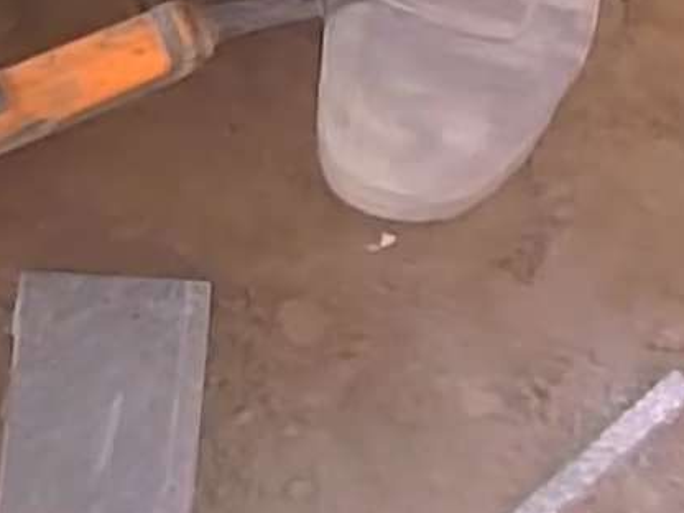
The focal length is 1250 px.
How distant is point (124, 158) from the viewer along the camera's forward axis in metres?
0.576

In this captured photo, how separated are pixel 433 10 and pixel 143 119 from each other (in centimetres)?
14.3

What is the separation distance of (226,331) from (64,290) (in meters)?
0.073

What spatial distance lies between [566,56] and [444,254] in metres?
0.103

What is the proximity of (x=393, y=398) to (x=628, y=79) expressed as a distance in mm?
194

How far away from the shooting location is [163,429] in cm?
53.0

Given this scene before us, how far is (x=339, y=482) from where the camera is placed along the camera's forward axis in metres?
0.534

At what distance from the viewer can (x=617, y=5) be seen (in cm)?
62.7

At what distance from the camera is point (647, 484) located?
52.3 cm

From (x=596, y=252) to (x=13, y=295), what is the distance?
264 mm

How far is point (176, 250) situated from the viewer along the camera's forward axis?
562 millimetres

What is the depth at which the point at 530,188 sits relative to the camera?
58.7cm

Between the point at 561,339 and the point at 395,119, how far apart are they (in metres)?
0.124

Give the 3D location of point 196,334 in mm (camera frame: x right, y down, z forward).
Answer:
(-64, 35, 546)

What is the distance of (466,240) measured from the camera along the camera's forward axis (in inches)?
22.91

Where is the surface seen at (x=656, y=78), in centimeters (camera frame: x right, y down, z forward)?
(14.9, -8.4, 60.8)

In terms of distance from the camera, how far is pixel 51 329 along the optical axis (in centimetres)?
53.7

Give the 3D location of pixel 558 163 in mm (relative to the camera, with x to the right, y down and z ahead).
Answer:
(100, -42, 589)
